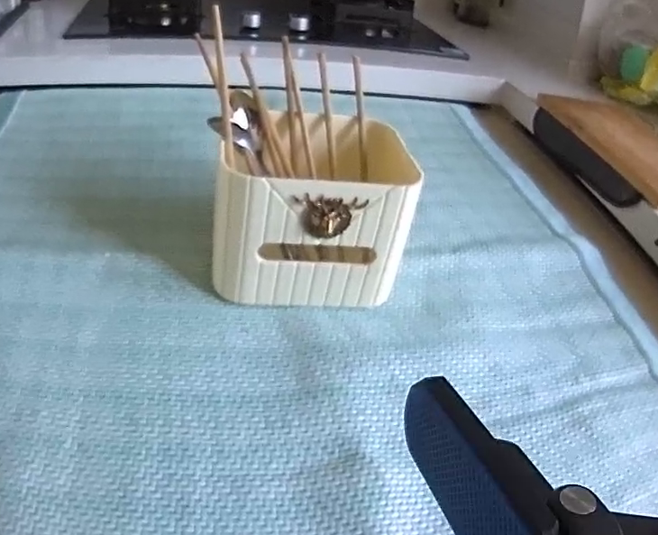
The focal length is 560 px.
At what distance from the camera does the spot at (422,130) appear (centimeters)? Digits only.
83.9
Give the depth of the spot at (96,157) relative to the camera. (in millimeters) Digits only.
628
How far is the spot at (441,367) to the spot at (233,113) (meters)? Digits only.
0.282
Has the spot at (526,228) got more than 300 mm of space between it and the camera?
yes
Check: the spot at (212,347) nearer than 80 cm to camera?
yes
